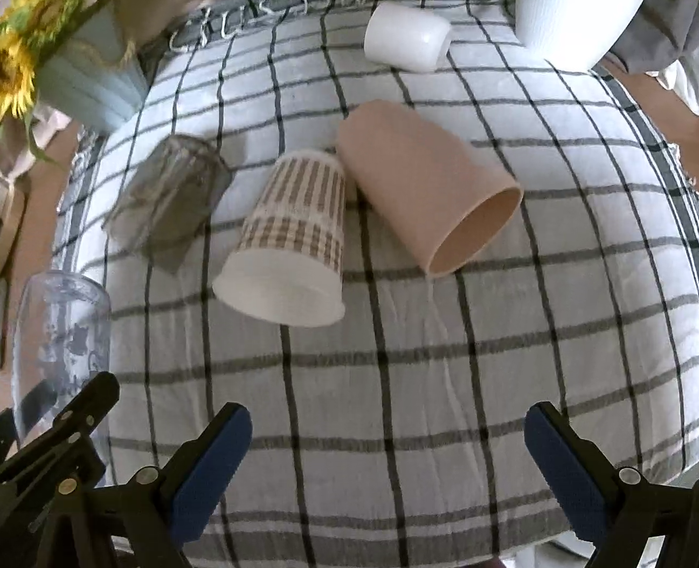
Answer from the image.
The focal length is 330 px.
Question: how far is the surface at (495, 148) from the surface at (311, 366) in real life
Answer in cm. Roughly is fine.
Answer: Estimated: 22 cm.

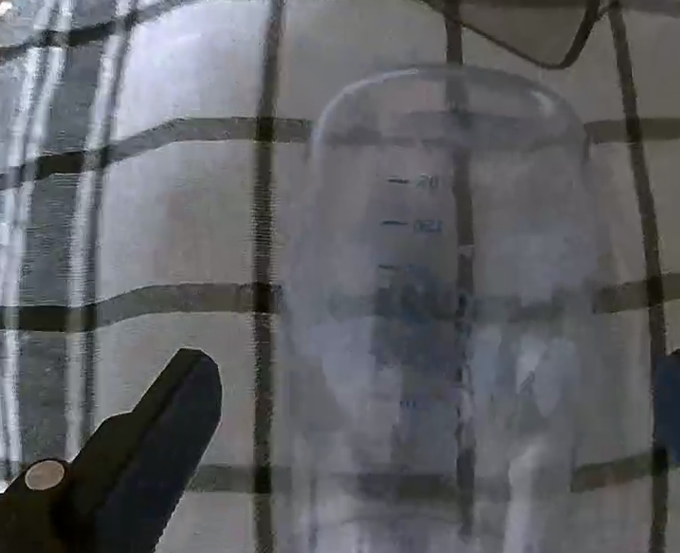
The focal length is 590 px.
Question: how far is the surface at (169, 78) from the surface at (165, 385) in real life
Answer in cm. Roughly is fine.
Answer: Estimated: 13 cm.

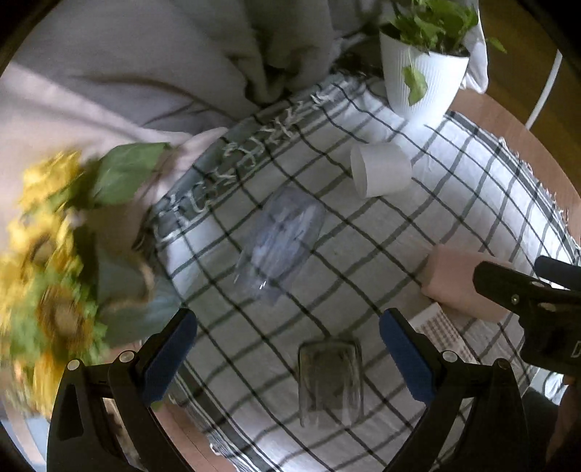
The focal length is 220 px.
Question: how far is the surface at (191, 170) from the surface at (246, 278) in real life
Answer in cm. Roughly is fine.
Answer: Estimated: 19 cm.

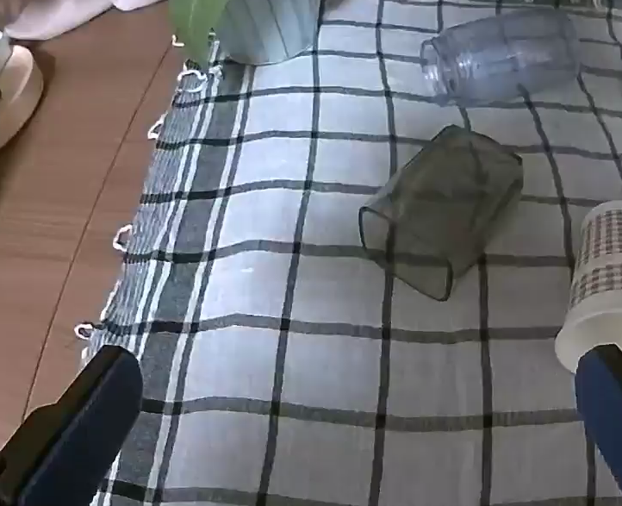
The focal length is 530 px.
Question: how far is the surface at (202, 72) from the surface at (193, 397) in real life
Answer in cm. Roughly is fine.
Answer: Estimated: 30 cm.

